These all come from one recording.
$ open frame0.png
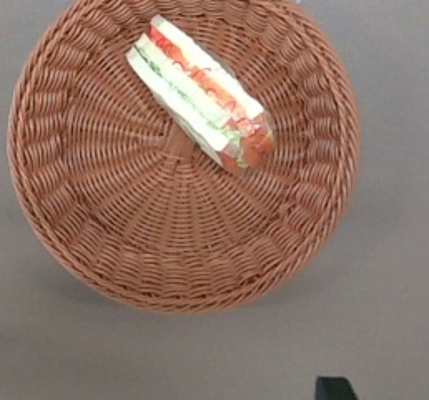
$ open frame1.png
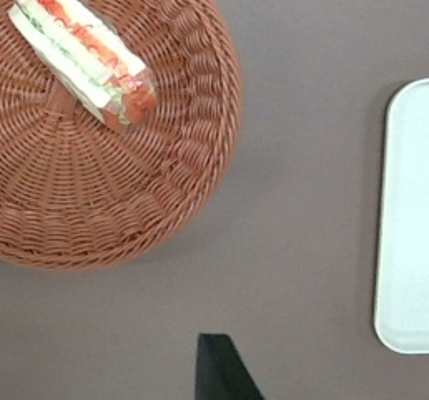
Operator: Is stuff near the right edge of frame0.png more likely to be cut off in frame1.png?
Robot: No
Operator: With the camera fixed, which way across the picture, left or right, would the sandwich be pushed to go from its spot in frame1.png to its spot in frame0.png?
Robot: Right
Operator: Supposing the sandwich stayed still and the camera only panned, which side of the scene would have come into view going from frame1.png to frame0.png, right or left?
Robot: Left
